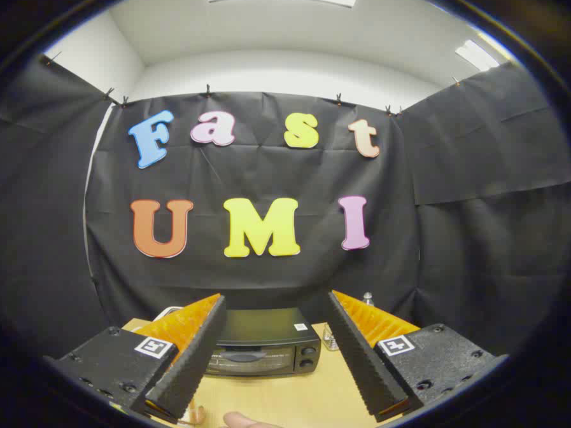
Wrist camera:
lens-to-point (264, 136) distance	106.2 cm.
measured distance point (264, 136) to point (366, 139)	63.4 cm.
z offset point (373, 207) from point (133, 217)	23.5 cm.
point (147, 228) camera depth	82.5 cm.
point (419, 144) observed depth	106.0 cm.
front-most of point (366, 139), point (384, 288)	Point (384, 288).
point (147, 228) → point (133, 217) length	10.6 cm.
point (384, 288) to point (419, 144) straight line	102.3 cm.
